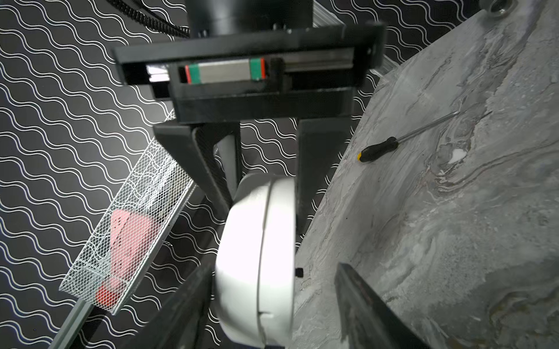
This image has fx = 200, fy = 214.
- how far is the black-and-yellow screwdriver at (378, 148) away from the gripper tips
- 36.8 centimeters from the fingertips.
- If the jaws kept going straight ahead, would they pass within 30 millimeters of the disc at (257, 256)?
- Yes
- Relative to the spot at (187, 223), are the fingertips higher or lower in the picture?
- In the picture, the fingertips appear lower than the spot at (187, 223).
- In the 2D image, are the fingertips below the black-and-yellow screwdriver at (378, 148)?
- Yes.
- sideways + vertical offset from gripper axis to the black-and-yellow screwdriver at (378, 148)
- Move the gripper 20.6 centimeters to the right and 5.9 centimeters down.
